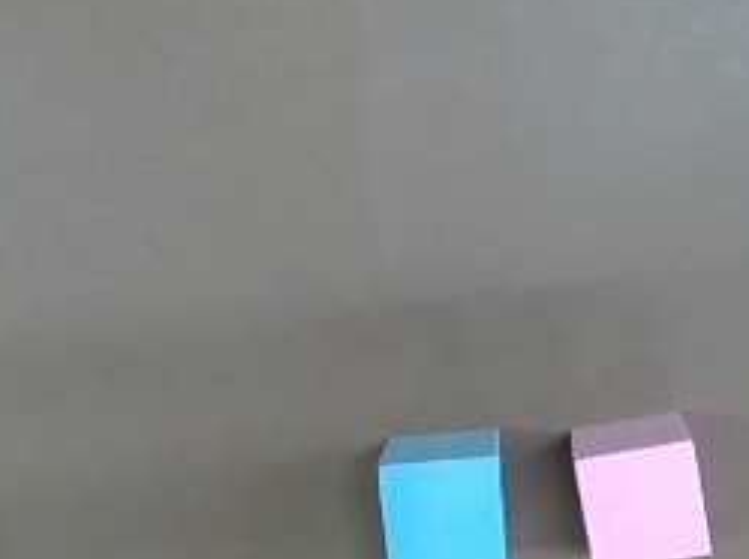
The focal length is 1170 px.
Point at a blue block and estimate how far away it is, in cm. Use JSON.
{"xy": [443, 488], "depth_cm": 58.8}
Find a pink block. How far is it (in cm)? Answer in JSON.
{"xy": [636, 467], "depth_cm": 58.3}
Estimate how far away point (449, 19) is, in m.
0.615
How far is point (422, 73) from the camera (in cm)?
62.0
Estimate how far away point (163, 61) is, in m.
0.624
